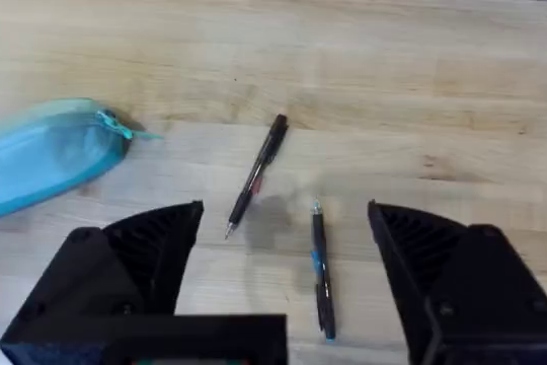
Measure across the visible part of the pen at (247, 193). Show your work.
Real size ≈ 14.5 cm
Opposite edges: (227, 238), (285, 116)
Size in pixels = √((285 - 227)² + (238 - 116)²) = 135 px
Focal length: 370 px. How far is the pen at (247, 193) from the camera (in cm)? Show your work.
Distance from the camera = focal length · real size / size in pixels = 370 · 14.5 / 135 = 39.7 cm
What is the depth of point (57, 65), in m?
0.423
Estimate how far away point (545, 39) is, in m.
0.405
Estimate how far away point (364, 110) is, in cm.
40.5
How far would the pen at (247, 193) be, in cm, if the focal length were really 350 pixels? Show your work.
Distance from the camera = focal length · real size / size in pixels = 350 · 14.5 / 135 = 37.6 cm
